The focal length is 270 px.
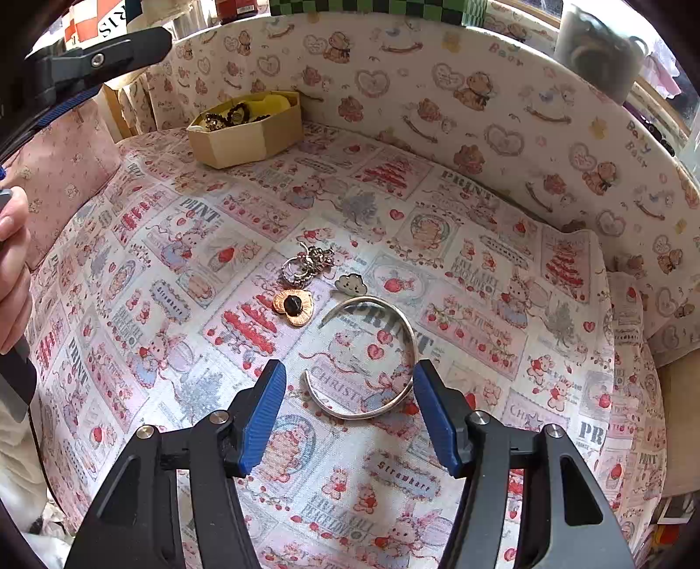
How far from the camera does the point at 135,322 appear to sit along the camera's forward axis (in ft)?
0.458

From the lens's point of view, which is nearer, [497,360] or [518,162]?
[497,360]

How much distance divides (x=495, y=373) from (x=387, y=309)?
2.97 inches

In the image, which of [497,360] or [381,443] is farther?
[497,360]

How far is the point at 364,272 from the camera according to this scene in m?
0.167

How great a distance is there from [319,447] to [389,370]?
53 millimetres

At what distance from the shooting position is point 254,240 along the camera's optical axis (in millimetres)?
176

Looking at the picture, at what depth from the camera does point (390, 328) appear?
14.8 centimetres

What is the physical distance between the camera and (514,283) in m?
0.165

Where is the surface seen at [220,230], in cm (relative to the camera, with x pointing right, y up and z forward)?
(-9.5, 4.7, 17.8)

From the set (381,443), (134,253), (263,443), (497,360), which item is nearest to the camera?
(263,443)

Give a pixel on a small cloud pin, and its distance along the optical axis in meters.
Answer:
[350, 282], 0.160 meters

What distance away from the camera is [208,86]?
269 mm

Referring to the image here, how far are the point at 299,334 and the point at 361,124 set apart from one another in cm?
23.0

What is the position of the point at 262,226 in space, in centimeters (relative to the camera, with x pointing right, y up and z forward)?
(-6.3, 5.0, 18.3)

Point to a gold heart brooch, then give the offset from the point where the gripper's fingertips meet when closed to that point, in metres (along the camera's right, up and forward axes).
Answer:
(294, 307), offset (-0.032, 0.030, 0.019)

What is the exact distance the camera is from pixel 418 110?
20.0 cm

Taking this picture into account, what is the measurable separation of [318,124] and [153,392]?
307 millimetres

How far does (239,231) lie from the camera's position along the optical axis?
0.588 ft

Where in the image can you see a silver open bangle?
(372, 357)
